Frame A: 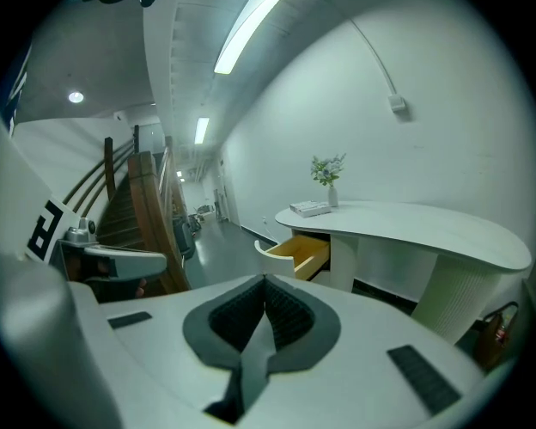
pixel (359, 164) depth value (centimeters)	74.3
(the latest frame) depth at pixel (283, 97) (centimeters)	108.9
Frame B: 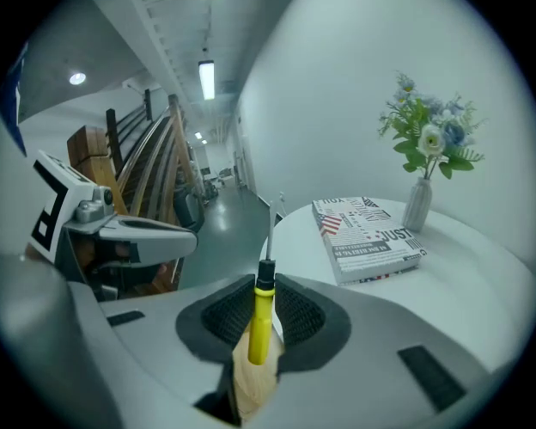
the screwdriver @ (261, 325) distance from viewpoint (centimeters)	10.0
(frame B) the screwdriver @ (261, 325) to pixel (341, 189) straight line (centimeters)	76.5
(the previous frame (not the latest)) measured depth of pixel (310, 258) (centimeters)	51.1
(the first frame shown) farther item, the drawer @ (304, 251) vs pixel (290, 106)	pixel (290, 106)
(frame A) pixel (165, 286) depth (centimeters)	68.6
